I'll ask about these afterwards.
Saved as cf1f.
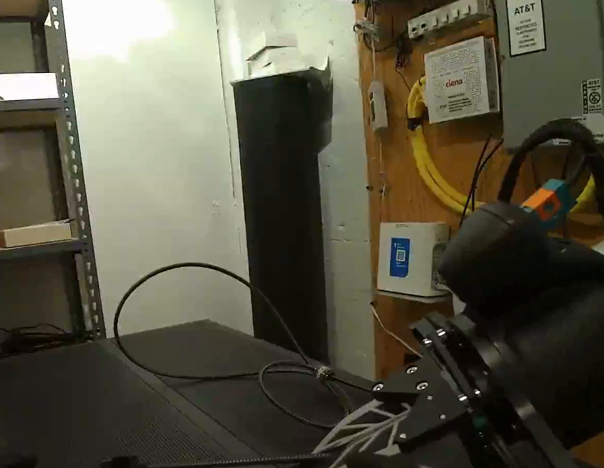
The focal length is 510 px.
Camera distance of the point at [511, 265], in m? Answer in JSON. {"value_m": 0.21}
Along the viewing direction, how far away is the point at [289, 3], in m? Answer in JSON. {"value_m": 1.91}
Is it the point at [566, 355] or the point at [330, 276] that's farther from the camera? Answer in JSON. {"value": "point at [330, 276]"}
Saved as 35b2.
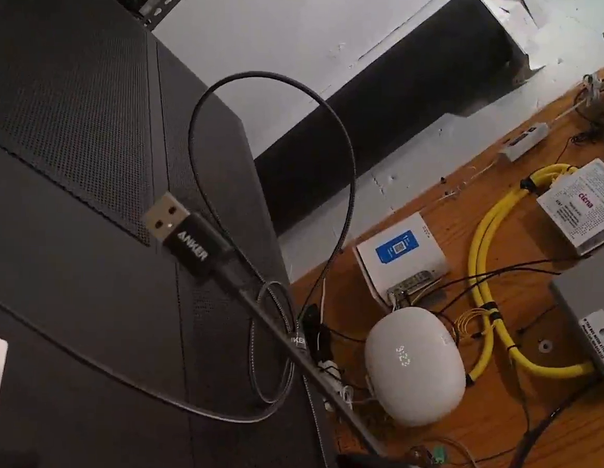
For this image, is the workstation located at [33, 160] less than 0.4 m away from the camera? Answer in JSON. {"value": true}
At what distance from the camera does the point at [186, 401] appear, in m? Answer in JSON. {"value_m": 0.24}
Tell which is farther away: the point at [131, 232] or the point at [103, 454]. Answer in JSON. {"value": "point at [131, 232]"}
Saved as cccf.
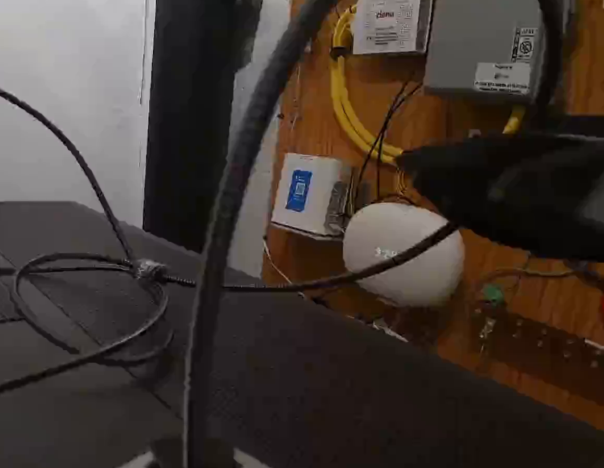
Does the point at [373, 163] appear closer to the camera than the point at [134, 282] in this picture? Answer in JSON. {"value": false}
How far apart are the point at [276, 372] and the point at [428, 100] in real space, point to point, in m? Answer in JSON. {"value_m": 1.10}
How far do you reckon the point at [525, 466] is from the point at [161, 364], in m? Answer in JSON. {"value_m": 0.15}
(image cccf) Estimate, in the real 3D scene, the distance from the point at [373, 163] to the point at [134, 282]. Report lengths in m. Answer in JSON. {"value_m": 1.06}
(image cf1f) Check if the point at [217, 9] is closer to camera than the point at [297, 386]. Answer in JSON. {"value": false}
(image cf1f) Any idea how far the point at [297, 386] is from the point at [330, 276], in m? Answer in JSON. {"value_m": 1.45}
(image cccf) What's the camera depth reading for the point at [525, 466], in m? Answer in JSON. {"value_m": 0.18}
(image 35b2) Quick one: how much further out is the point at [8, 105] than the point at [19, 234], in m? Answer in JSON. {"value_m": 0.05}
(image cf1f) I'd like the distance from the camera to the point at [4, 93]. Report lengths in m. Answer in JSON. {"value_m": 1.25}
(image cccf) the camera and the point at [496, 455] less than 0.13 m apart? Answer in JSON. {"value": false}
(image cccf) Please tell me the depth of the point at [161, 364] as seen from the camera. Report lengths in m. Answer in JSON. {"value_m": 0.21}
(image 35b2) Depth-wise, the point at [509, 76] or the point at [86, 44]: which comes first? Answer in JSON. {"value": "point at [86, 44]"}
